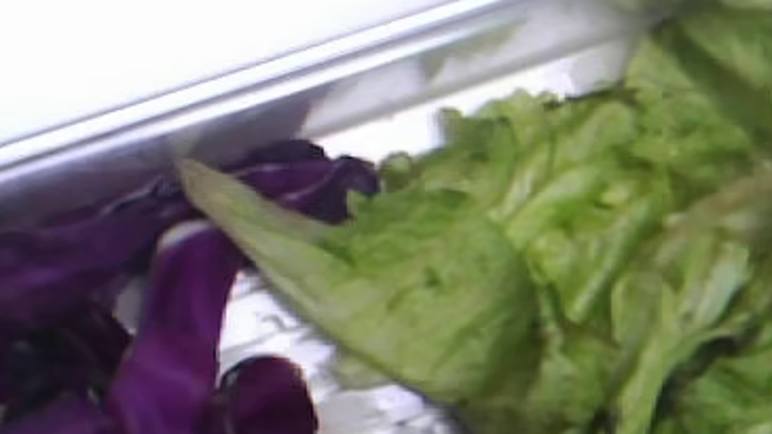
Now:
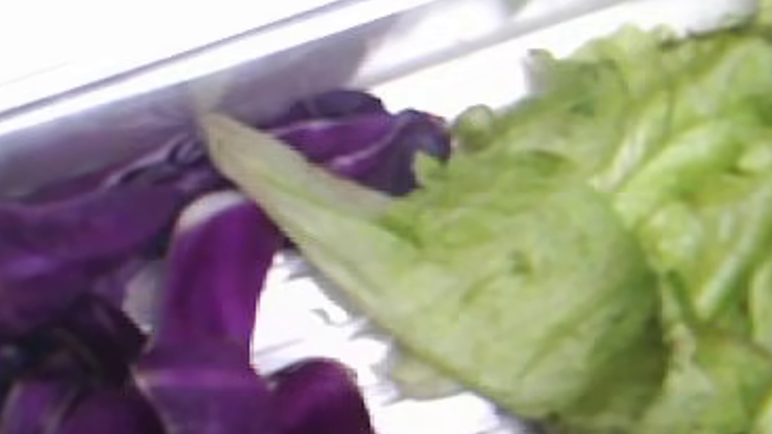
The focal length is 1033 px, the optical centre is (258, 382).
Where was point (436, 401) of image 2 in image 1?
[371, 391]
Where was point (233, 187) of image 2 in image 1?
[202, 216]
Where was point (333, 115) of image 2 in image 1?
[282, 160]
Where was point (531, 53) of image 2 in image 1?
[443, 111]
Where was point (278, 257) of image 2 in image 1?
[240, 273]
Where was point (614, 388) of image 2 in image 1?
[507, 376]
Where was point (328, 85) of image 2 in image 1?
[279, 137]
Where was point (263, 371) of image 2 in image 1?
[226, 366]
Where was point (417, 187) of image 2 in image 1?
[349, 217]
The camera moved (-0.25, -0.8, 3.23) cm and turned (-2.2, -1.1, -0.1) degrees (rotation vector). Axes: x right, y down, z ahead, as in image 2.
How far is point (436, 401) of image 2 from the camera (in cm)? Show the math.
In image 1: (371, 391)
Lens distortion: small
Without the rotation = (371, 391) rotated by (2.2, 1.1, 0.1) degrees = (391, 352)
Shift in y = 352 - 401 = -49 px
Pixels from centre = 352 - 382 = -30 px
Depth = (focal length * move down - pixels from centre * move ahead) / shift = (1033 * (-0.8) - (-30) * 3.23) / (-49) = (-826.4 - (-96.9)) / (-49) = -729.5 / (-49) = 14.9 cm
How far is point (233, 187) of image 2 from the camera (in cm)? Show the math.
In image 1: (202, 216)
Lens distortion: small
Without the rotation = (202, 216) rotated by (2.2, 1.1, 0.1) degrees = (222, 175)
Shift in y = 175 - 187 = -12 px
Pixels from centre = 175 - 382 = -207 px
Depth = (focal length * move down - pixels from centre * move ahead) / shift = (1033 * (-0.8) - (-207) * 3.23) / (-12) = (-826.4 - (-668.61)) / (-12) = -157.79 / (-12) = 13.1 cm
